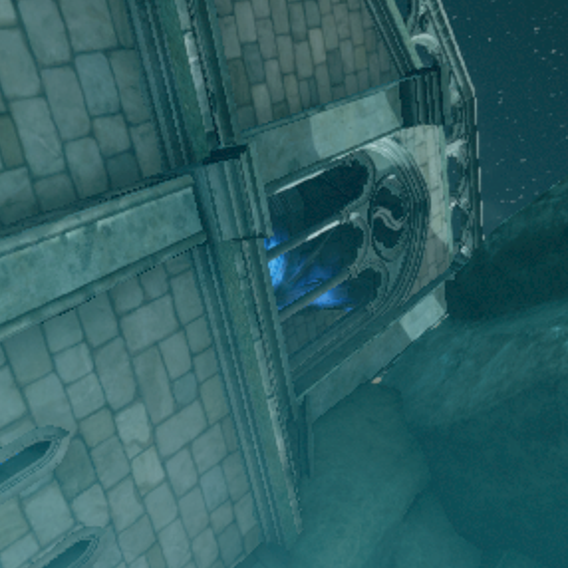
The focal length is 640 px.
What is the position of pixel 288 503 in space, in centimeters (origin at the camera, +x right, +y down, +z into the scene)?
(5, 240, 663)

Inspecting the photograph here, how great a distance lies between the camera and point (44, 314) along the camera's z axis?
3929 mm

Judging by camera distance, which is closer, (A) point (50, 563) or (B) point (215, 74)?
(A) point (50, 563)

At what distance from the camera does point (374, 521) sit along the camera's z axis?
6.86 metres

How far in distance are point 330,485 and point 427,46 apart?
7.32 meters

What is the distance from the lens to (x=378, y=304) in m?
10.4

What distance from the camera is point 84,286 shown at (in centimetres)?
419

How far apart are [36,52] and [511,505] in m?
6.09

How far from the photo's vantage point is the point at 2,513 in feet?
13.8

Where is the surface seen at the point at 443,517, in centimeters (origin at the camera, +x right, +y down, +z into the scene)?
(190, 282, 747)

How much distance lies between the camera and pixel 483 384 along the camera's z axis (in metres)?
7.49

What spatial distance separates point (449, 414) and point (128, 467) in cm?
416

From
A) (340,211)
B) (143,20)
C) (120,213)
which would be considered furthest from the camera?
(340,211)

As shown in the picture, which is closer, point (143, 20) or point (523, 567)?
point (143, 20)

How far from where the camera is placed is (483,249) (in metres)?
9.09

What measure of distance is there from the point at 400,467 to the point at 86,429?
4.22 meters

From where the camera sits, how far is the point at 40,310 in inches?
154

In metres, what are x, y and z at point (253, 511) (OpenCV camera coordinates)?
(-0.33, 2.44, 6.48)

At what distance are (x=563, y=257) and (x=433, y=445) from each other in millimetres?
2617

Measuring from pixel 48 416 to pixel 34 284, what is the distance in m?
1.19

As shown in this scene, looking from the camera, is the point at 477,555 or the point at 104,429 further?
the point at 477,555

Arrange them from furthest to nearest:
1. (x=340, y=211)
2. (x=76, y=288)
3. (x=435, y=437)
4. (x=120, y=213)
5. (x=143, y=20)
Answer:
(x=340, y=211)
(x=435, y=437)
(x=143, y=20)
(x=120, y=213)
(x=76, y=288)

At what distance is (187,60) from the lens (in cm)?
547
